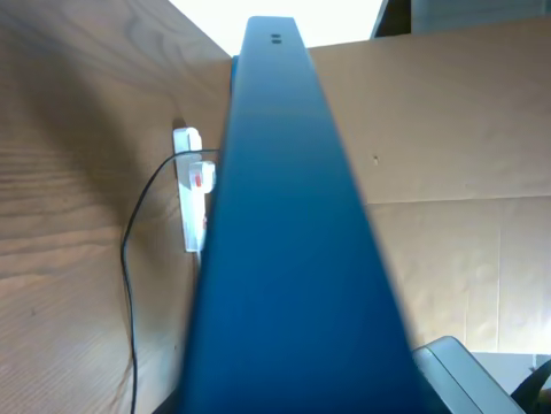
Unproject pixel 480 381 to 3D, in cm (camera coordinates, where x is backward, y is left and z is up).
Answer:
(-14.5, -7.8, -6.6)

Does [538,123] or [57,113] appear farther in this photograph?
[538,123]

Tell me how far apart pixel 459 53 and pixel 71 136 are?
2.785 feet

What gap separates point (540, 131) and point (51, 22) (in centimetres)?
95.7

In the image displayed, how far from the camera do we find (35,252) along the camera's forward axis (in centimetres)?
30.5

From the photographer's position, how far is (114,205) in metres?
0.425

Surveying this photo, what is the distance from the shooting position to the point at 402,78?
899 millimetres

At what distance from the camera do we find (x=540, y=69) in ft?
2.738

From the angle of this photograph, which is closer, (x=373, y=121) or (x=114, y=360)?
(x=114, y=360)

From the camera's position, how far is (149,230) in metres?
0.508

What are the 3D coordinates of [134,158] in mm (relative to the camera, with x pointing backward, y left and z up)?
(-474, 182, 63)

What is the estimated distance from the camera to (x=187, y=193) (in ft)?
1.984

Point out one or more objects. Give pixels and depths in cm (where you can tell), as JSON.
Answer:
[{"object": "socket", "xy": [193, 198], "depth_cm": 60.7}, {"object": "cable", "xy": [127, 286]}, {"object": "brown cardboard wall", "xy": [463, 137], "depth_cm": 89.1}]

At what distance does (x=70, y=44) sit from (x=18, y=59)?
0.250 ft

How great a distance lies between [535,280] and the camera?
917 millimetres

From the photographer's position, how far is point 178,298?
0.589 m

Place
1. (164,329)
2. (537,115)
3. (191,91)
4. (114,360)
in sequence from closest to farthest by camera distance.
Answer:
(114,360) → (164,329) → (191,91) → (537,115)

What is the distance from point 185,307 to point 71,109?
14.57 inches
